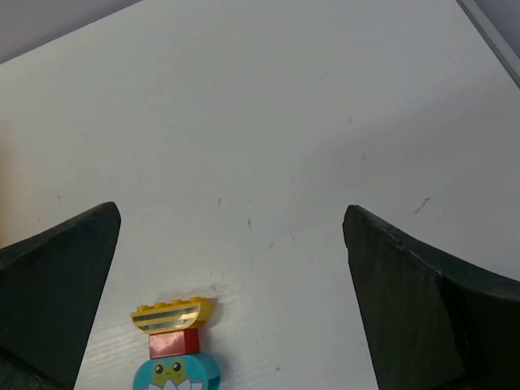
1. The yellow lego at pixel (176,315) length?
about 66mm
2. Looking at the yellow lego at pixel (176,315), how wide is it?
about 22mm
